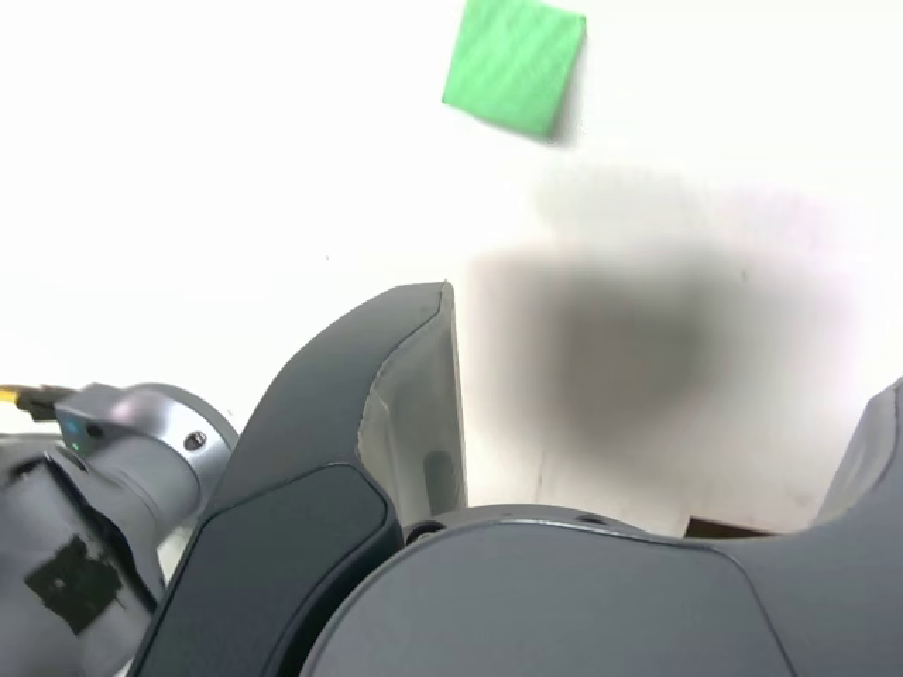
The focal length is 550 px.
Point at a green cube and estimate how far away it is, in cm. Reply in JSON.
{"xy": [518, 45], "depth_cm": 18.3}
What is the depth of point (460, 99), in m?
0.19
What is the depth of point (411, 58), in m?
0.23
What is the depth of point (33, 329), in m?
0.34
